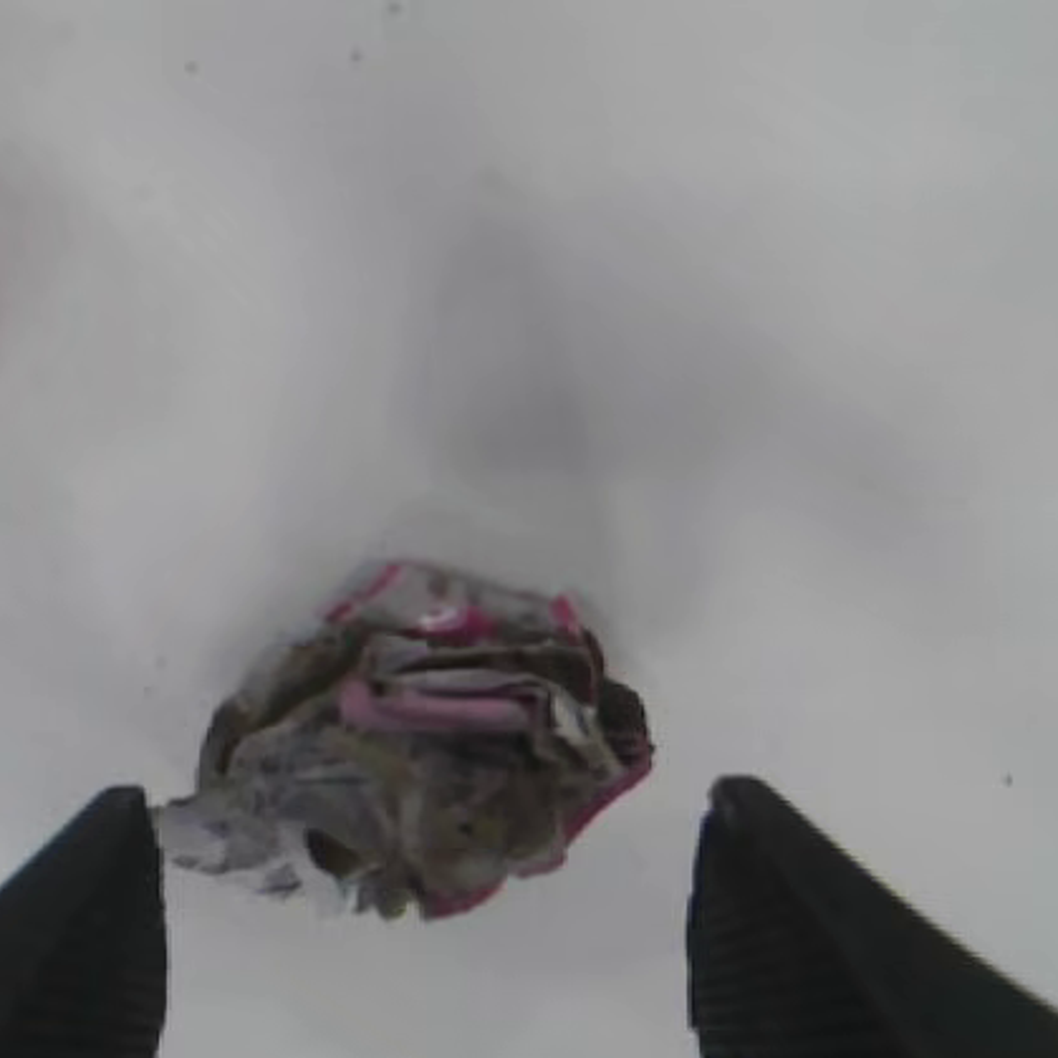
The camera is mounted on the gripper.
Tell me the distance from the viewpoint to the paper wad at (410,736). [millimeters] ~123 mm
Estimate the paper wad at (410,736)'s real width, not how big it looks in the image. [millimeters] ~48 mm
